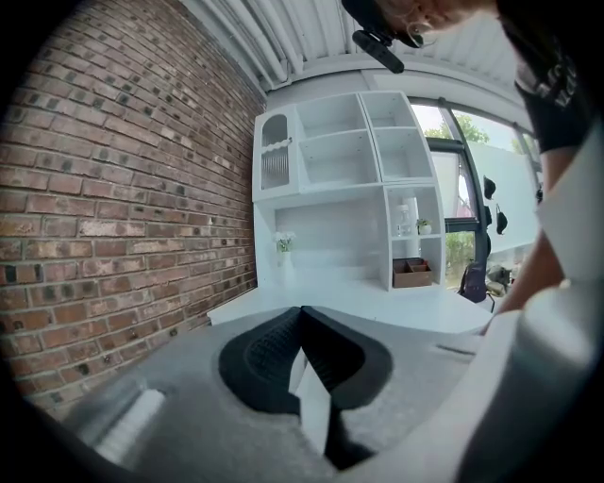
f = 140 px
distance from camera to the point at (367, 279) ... 84 cm
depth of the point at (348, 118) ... 80 cm
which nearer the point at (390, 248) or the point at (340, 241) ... the point at (390, 248)
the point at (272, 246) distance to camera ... 97 cm
